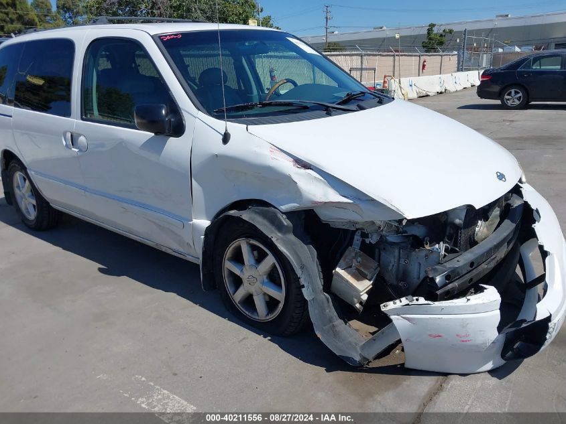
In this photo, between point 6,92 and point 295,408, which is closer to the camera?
point 295,408

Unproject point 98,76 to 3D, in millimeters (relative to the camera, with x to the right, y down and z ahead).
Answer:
(-1493, -1095, 4030)

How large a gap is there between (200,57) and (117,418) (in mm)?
2454

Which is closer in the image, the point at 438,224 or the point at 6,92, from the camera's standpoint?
the point at 438,224

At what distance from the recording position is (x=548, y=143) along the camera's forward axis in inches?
364

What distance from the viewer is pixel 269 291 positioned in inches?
124

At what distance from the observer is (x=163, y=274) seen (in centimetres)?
427

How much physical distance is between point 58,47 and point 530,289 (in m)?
4.26

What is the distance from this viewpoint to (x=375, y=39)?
68821 millimetres

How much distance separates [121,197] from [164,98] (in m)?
0.91

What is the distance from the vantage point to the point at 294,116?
3285 mm

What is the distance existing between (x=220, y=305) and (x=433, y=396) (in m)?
1.68

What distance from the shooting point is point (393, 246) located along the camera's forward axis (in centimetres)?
285

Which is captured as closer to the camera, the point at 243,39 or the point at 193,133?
the point at 193,133

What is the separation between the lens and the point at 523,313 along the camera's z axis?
2778 millimetres

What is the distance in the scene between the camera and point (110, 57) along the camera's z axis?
3946 millimetres

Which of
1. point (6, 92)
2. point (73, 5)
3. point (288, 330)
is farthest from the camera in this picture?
point (73, 5)

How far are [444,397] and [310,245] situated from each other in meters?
1.11

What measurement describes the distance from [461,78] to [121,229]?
22.1 meters

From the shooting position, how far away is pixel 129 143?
3.63 meters

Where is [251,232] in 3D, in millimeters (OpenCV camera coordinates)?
(-192, 124, 3070)

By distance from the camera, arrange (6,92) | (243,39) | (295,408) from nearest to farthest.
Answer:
1. (295,408)
2. (243,39)
3. (6,92)

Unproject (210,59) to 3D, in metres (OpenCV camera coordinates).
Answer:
(-0.53, -1.13, 3.67)
